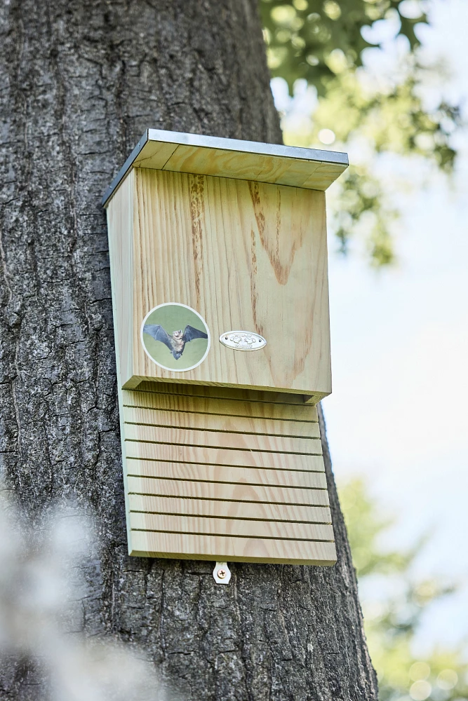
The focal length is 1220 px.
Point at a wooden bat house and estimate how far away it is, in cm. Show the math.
Location: (222, 346)
Edges: (215, 139), (229, 560)
Span in pixels = √((229 - 215)² + (560 - 139)²) = 421 px
Actual span ≈ 46.0 cm
Depth = focal length · actual span / span in pixels = 1220 · 46.0 / 421 = 133.3 cm
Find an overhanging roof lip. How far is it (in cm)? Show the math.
Location: (224, 146)
Edges: (127, 158), (346, 154)
Span in pixels = √((346 - 127)² + (158 - 154)²) = 219 px
Actual span ≈ 24.0 cm
Depth = focal length · actual span / span in pixels = 1220 · 24.0 / 219 = 133.7 cm
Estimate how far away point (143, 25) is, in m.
1.658
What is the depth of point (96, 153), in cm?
151.1
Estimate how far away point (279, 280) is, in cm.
137.9
